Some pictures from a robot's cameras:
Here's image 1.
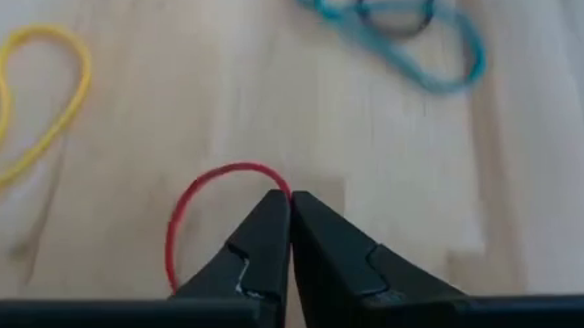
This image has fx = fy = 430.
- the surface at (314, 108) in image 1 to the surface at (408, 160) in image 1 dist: 0.035 m
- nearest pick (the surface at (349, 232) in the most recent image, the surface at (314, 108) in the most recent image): the surface at (349, 232) in the most recent image
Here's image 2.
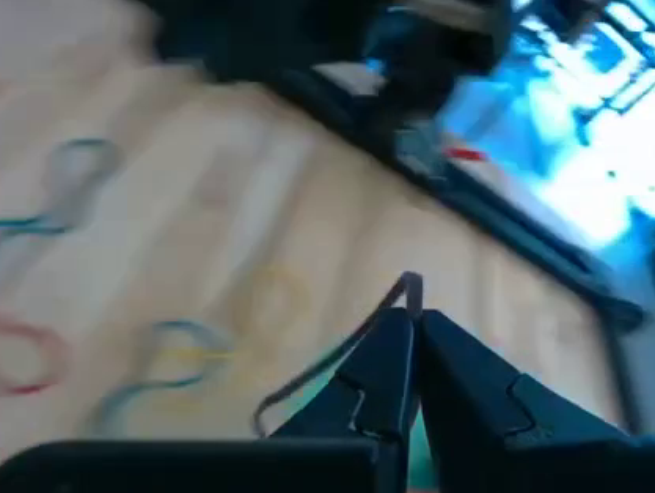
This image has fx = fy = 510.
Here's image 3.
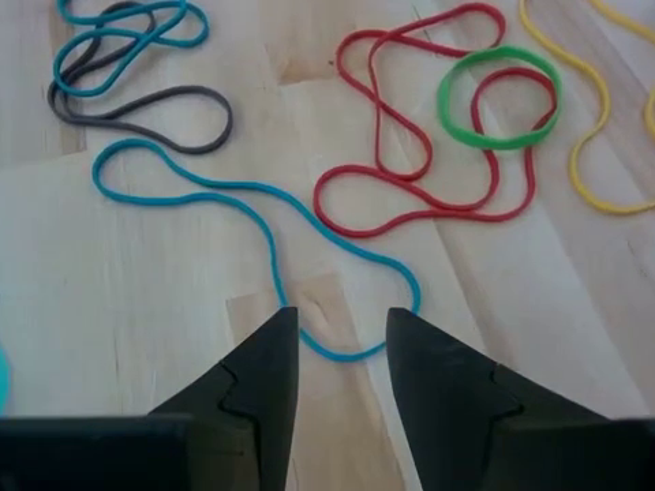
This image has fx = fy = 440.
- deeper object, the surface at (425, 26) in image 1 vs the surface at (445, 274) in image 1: the surface at (425, 26) in image 1
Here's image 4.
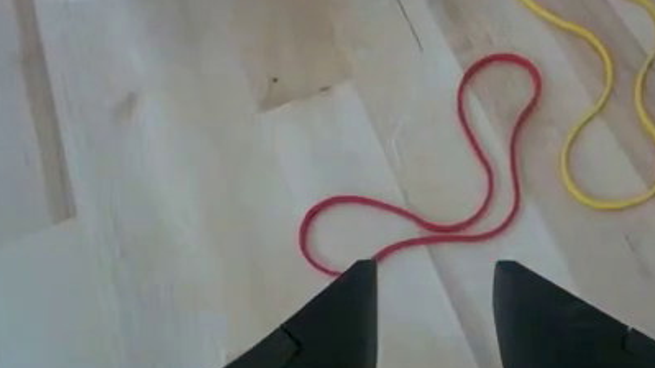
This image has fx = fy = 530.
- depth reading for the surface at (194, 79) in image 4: 0.252 m
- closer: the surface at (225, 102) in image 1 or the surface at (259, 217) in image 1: the surface at (259, 217) in image 1
